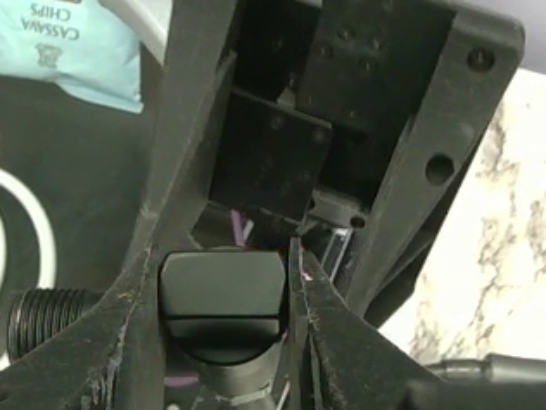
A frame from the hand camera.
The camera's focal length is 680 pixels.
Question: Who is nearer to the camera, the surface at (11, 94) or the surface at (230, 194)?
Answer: surface at (230, 194)

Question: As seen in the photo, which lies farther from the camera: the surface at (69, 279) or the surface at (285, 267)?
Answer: surface at (69, 279)

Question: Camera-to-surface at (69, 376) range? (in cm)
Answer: 8.2

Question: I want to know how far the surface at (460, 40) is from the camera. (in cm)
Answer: 18.9

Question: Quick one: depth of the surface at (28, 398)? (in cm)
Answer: 7.3

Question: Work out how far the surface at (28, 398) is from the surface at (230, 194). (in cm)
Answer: 17.9

